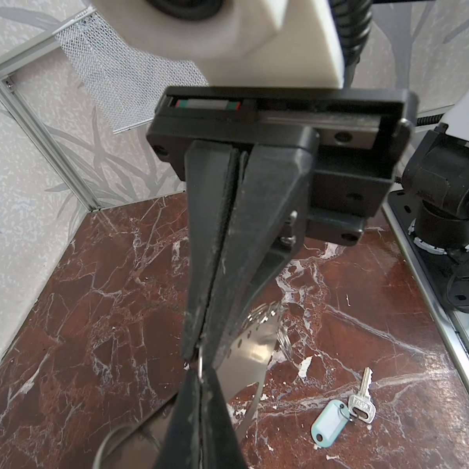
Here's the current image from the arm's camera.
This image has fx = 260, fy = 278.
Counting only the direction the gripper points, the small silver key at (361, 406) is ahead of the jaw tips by 11 cm.
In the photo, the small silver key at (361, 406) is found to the right of the gripper.
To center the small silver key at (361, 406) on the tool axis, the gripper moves 17 cm to the right and 19 cm down.
